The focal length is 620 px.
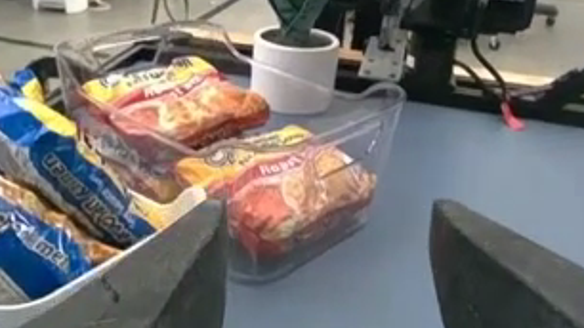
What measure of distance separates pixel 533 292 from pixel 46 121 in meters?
0.26

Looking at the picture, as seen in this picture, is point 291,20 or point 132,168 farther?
point 291,20

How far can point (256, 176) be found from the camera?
0.44 metres

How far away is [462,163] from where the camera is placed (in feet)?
1.96

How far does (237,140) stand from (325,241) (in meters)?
0.10

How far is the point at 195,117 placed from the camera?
1.555 feet

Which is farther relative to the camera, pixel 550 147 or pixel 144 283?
pixel 550 147

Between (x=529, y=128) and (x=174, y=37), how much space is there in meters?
0.46

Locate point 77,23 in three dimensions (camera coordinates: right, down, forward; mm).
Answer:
(-1297, -847, 3639)

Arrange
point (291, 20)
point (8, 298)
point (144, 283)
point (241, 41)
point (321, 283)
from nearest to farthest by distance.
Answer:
point (144, 283), point (8, 298), point (321, 283), point (291, 20), point (241, 41)

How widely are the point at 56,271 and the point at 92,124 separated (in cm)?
21.6

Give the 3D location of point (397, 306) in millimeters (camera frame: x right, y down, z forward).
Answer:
(68, 91, 408)

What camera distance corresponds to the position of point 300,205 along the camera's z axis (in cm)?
43.0

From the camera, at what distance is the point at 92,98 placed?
1.586ft

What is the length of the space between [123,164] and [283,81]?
0.778 ft

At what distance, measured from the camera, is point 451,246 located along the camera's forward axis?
0.10 metres

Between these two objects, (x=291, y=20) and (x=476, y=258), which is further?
(x=291, y=20)

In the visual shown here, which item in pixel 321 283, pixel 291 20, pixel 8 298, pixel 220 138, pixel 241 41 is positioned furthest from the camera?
pixel 241 41

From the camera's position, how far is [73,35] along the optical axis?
346.2 centimetres

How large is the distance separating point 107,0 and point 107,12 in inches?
11.54

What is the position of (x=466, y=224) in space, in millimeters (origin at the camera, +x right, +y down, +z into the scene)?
(27, 9, 96)

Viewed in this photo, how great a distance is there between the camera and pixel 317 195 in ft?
1.46

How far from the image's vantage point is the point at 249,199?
427 mm
